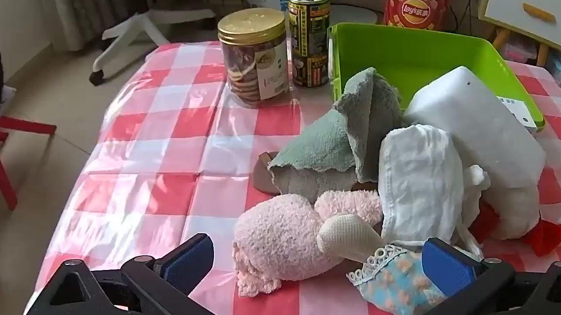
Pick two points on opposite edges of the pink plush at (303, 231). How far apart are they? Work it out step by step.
Physical span ≈ 6.4 cm
Edges: (290, 194), (319, 274)
Span in pixels = √((319 - 290)² + (274 - 194)²) = 85 px
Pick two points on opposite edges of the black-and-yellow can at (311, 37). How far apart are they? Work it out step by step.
Physical span ≈ 4.6 cm
Edges: (290, 37), (327, 38)
Span in pixels = √((327 - 290)² + (38 - 37)²) = 37 px
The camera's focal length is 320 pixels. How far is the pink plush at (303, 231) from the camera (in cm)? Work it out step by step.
Depth = focal length × physical span / span in pixels = 320 × 6.4 / 85 = 24.1 cm
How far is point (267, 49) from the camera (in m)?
0.356
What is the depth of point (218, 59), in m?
0.488
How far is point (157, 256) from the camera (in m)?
0.274
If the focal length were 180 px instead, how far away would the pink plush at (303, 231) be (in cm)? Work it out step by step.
Depth = focal length × physical span / span in pixels = 180 × 6.4 / 85 = 13.6 cm
